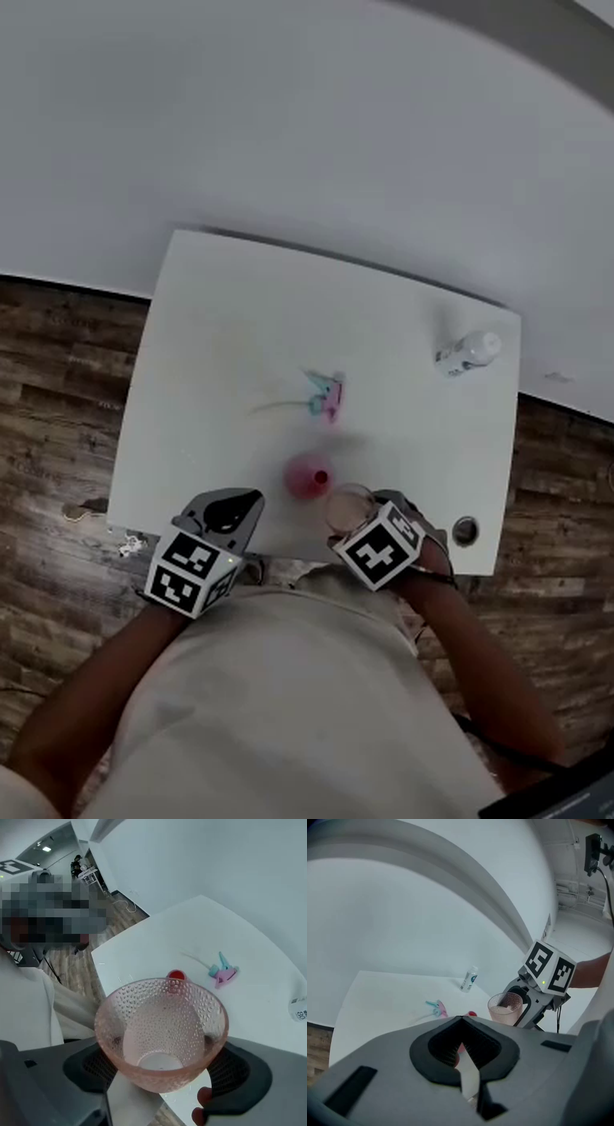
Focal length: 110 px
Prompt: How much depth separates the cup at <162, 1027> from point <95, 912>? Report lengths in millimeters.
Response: 23 mm

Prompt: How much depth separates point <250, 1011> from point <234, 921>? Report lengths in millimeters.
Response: 150 mm

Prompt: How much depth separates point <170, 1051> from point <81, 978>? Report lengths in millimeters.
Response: 1373 mm

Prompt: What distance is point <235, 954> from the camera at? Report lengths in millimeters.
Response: 296 mm

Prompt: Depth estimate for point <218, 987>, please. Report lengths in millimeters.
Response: 263 mm

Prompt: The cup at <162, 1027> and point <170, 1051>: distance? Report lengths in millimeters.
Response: 30 mm

